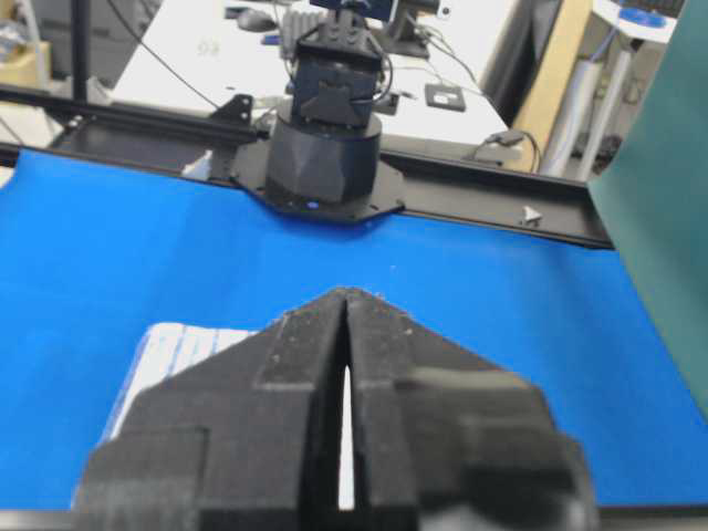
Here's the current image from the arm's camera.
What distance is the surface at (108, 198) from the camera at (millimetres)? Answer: 774mm
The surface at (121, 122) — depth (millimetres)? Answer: 968mm
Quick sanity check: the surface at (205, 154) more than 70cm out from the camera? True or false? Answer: true
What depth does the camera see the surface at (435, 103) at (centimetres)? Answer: 130.1cm
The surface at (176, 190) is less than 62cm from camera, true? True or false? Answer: false
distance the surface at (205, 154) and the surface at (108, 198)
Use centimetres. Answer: 17.9cm
